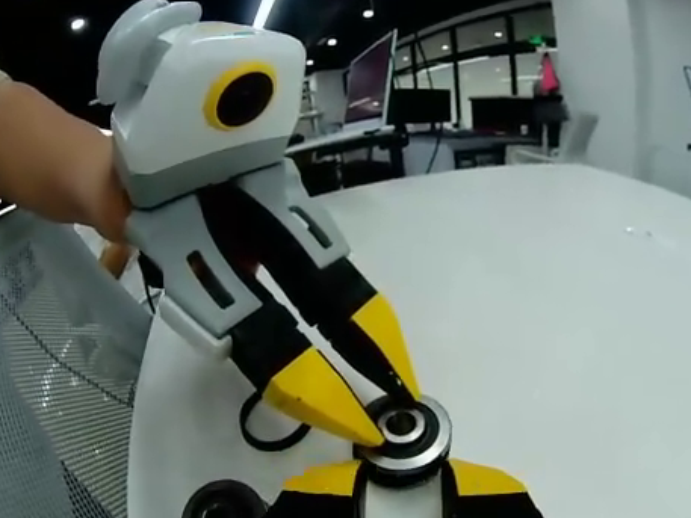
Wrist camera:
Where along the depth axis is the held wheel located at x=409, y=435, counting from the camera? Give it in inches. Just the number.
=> 4.3
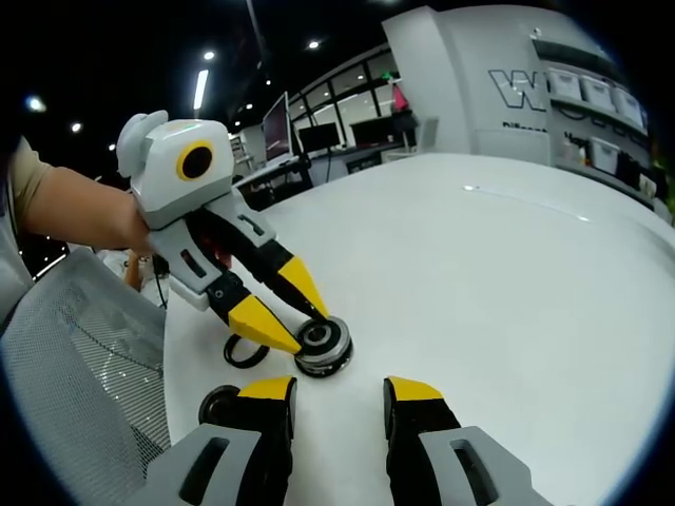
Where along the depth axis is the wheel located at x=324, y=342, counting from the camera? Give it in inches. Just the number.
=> 5.4
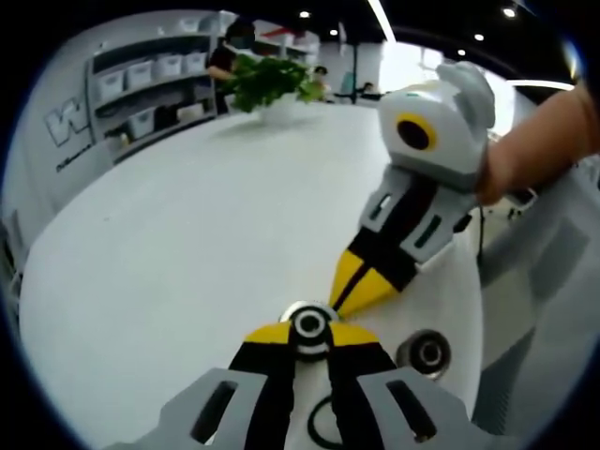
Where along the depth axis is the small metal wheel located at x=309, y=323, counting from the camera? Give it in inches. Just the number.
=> 4.9
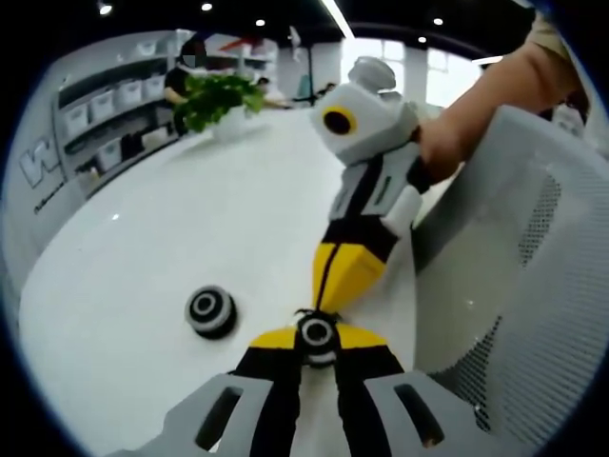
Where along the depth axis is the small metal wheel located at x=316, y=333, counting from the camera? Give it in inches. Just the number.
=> 4.9
